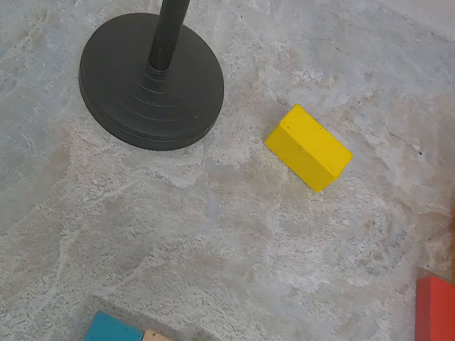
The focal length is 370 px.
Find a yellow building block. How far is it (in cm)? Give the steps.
Position in the image: (304, 145)
Endpoints: (279, 122), (338, 177)
Size in the image = √((338 - 279)² + (177 - 122)²) = 81 px
Physical size ≈ 5.6 cm
Depth = focal length × physical size / size in the image = 370 × 5.6 / 81 = 25.6 cm
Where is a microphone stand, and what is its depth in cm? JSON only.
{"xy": [152, 82], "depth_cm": 26.8}
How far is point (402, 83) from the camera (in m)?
0.366
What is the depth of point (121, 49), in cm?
27.4
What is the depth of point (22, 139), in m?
0.245
